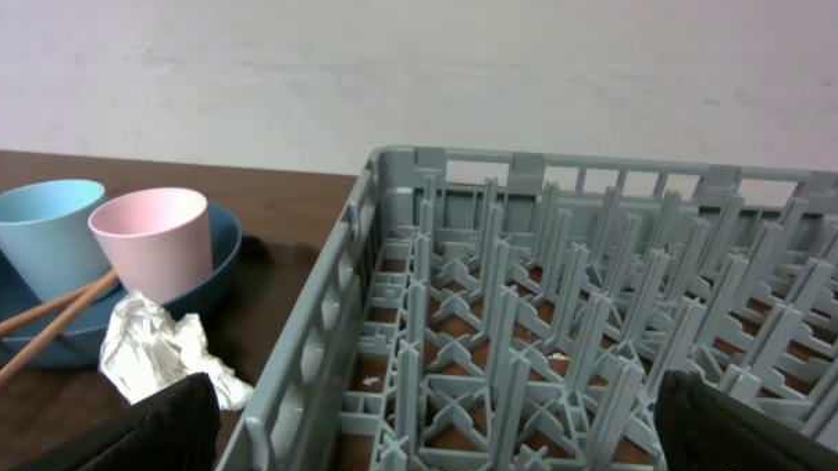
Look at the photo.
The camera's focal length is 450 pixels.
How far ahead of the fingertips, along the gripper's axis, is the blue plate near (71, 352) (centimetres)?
That'd be 15.4 cm.
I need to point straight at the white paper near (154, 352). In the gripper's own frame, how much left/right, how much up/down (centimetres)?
Move 16.6 cm to the left and 10.1 cm down.
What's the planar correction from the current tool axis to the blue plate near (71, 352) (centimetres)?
To center the blue plate near (71, 352) on the tool axis, the gripper moves 22.4 cm to the left and 10.7 cm down.
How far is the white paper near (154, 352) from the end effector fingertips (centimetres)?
The gap is 24.5 cm.
